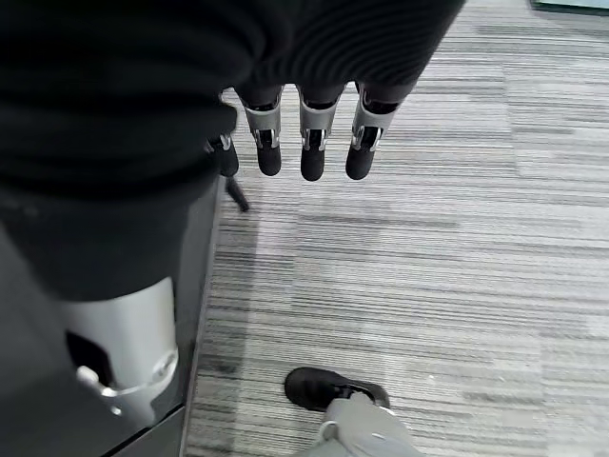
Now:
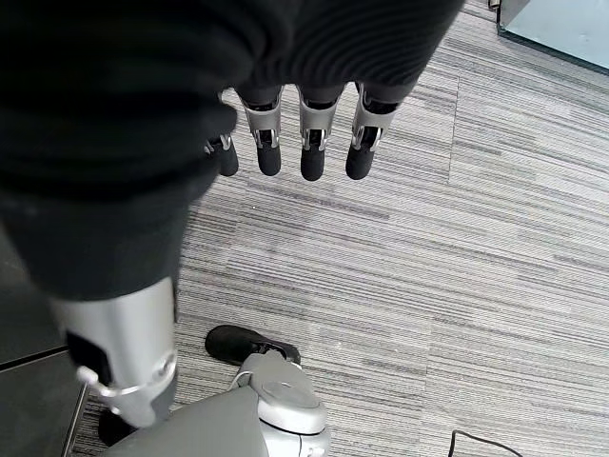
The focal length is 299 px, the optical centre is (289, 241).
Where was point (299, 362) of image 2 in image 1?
[388, 404]
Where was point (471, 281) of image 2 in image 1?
[576, 283]
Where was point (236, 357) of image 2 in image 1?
[318, 403]
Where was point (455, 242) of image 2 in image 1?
[545, 240]
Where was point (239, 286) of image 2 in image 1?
[308, 323]
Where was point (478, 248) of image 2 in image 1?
[575, 242]
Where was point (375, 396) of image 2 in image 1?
[486, 435]
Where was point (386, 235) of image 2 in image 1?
[460, 245]
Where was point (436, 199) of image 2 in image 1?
[509, 196]
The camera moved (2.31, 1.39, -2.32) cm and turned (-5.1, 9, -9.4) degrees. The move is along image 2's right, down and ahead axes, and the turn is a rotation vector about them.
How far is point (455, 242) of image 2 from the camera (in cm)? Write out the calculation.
In image 1: (545, 240)
Lens distortion: small
Without the rotation = (545, 240) rotated by (5.1, -9, 9.4) degrees = (472, 249)
Disparity in x = 472 - 455 = 17 px
Pixels from centre = 472 - 289 = 183 px
Depth = (focal length · move right - pixels from centre · move ahead) / disparity = (299 · 2.31 - 183 · (-2.32)) / 17 = (690.69 - (-424.56)) / 17 = 1115.25 / 17 = 65.6 cm
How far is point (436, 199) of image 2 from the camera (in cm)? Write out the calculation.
In image 1: (509, 196)
Lens distortion: small
Without the rotation = (509, 196) rotated by (5.1, -9, 9.4) degrees = (452, 204)
Disparity in x = 452 - 436 = 16 px
Pixels from centre = 452 - 289 = 163 px
Depth = (focal length · move right - pixels from centre · move ahead) / disparity = (299 · 2.31 - 163 · (-2.32)) / 16 = (690.69 - (-378.16)) / 16 = 1068.85 / 16 = 66.8 cm
